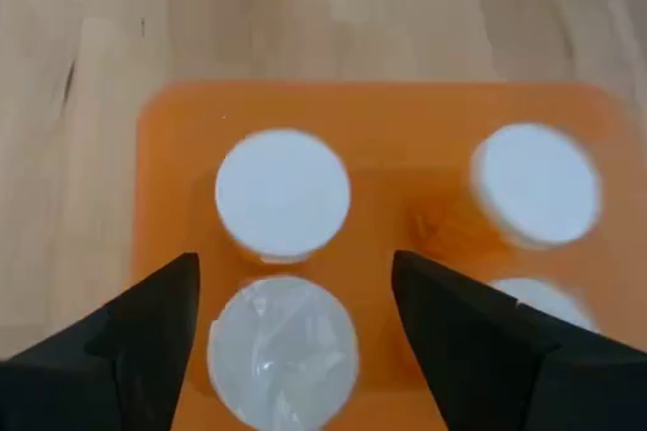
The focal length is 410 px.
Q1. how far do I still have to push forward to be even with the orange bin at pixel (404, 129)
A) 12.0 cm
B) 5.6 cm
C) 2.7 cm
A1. A

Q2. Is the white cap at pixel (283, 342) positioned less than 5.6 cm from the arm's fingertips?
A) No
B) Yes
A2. B

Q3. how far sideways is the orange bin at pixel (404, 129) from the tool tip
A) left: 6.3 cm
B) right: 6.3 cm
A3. B

